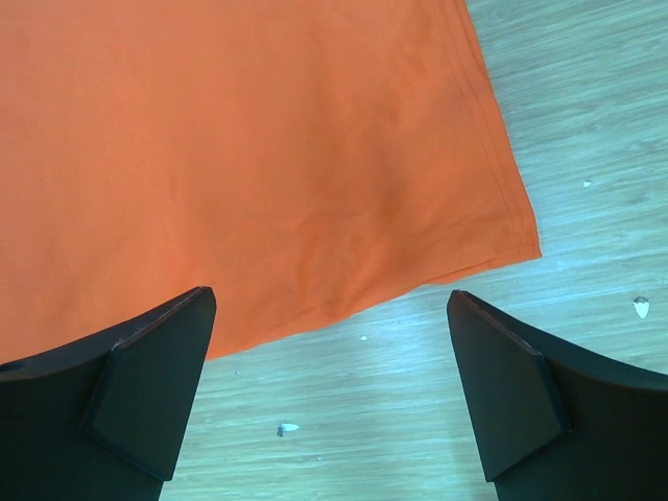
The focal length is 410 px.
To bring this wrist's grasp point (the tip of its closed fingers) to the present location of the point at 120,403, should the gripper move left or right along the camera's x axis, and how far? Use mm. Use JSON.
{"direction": "left", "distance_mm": 43}

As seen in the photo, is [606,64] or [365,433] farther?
[365,433]

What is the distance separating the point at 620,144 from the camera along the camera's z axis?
0.257 metres

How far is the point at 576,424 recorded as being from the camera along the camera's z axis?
0.071 metres

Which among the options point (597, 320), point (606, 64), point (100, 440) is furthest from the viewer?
point (597, 320)

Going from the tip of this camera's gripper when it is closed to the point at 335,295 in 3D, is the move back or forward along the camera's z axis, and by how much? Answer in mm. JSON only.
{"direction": "forward", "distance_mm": 163}

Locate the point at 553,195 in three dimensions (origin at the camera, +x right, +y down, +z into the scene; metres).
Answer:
(0.145, -0.036, 0.270)

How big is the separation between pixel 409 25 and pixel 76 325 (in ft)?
1.223

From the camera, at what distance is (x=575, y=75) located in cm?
25.6

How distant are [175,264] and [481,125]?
0.257 m

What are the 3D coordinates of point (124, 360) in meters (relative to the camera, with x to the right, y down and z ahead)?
(-0.046, 0.024, 0.088)

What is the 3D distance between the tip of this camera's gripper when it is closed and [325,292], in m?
0.165

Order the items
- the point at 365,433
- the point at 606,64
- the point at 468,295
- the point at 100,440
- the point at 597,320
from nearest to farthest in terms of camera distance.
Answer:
the point at 100,440 < the point at 468,295 < the point at 606,64 < the point at 597,320 < the point at 365,433

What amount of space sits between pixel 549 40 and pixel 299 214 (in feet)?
0.661

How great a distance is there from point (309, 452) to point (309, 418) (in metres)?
0.031

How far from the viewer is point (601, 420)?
0.064 m

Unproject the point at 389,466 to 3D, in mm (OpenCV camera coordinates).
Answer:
(43, 173, 325)

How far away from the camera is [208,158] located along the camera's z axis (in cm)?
31.7

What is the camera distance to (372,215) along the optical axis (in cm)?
29.7

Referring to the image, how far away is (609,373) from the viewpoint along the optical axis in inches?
2.94

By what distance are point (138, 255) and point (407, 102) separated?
9.80 inches

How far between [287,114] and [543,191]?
186mm

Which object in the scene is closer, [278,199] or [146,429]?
[146,429]

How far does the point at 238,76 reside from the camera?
30.2 cm

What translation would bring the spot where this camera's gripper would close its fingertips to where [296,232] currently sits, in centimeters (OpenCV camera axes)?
(-2.7, -3.2, 16.2)

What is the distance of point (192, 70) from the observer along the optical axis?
1.015 ft

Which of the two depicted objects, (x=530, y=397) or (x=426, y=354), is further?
(x=426, y=354)
